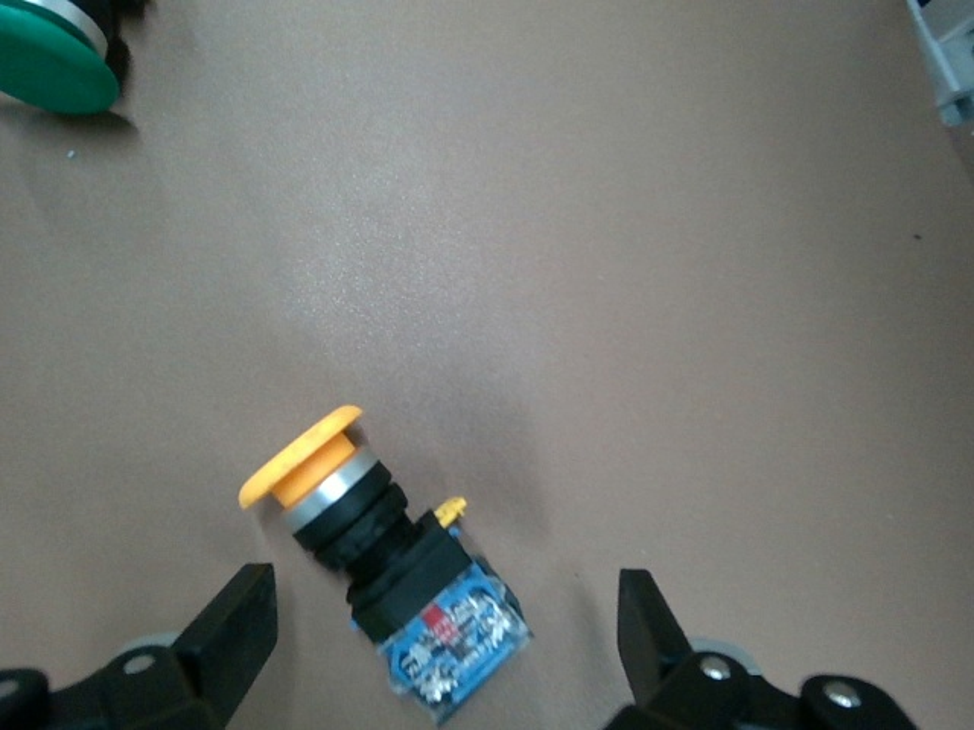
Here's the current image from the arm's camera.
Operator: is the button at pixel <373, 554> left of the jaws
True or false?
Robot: true
